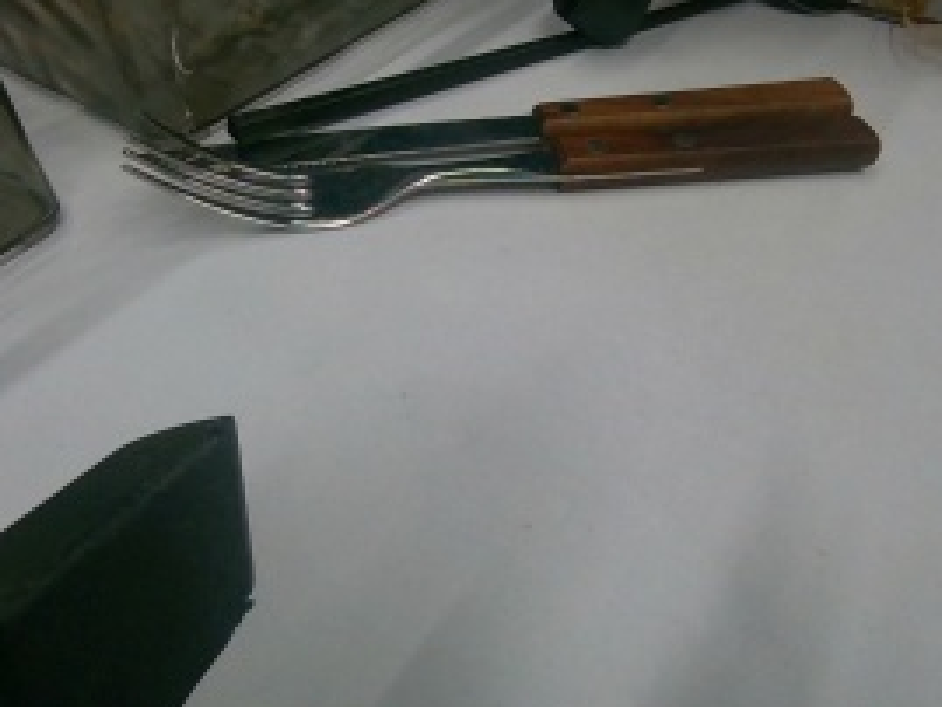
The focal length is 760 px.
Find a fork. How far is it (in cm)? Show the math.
Position in the image: (761, 141)
Edges: (156, 183), (877, 157)
Size in the image = sqrt((877 - 156)^2 + (183 - 157)^2) = 721 px
Real size: about 19.8 cm
Distance = focal length * real size / size in the image = 760 * 19.8 / 721 = 20.9 cm
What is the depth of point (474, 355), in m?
0.17
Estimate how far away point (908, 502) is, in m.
0.16
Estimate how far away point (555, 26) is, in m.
0.27
